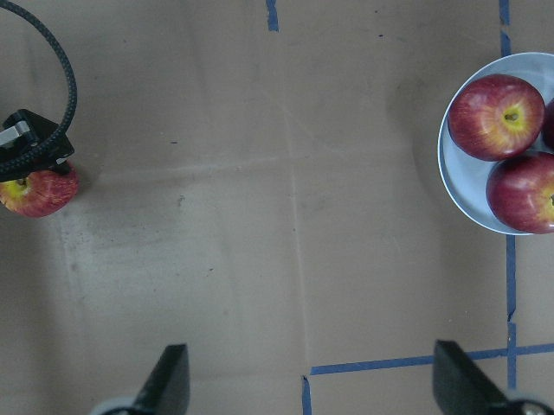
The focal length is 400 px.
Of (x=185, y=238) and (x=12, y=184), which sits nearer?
(x=12, y=184)

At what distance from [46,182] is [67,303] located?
0.15 metres

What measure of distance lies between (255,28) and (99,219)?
258 millimetres

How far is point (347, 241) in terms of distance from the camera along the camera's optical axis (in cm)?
43.6

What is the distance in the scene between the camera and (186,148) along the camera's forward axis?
1.380ft

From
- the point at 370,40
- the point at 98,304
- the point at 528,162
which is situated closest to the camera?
the point at 528,162

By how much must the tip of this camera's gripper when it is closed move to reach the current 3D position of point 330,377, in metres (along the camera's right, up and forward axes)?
(0.047, -0.134, 0.297)

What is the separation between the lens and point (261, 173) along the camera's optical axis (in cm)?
42.5

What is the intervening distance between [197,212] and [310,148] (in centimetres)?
13.8

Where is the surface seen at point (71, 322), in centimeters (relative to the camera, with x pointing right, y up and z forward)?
(-22.9, -12.7, 44.4)

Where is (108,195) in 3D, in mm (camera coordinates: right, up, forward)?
(-180, 14, 426)

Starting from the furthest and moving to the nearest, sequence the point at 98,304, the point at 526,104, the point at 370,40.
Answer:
the point at 98,304 > the point at 370,40 > the point at 526,104

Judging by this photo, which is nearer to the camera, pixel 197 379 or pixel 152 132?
pixel 152 132

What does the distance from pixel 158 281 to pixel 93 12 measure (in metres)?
0.28

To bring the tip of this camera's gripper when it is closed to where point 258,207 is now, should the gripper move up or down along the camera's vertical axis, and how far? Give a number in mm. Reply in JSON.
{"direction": "up", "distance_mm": 59}

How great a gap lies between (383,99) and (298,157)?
0.11 m

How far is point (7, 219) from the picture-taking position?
0.43 meters

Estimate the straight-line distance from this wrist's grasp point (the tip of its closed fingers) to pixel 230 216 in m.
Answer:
0.28

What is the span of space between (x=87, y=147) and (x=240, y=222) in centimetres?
17.7

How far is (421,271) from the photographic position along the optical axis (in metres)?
0.44

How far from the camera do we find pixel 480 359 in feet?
1.50

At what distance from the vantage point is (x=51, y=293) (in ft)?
1.44

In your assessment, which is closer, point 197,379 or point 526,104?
point 526,104

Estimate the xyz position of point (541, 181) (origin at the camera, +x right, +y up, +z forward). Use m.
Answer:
(0.237, 0.024, 0.360)

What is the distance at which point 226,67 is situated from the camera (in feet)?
1.34

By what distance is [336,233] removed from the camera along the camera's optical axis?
435mm

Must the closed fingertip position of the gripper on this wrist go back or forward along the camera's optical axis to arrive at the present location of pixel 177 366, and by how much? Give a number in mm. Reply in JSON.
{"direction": "back", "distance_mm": 28}
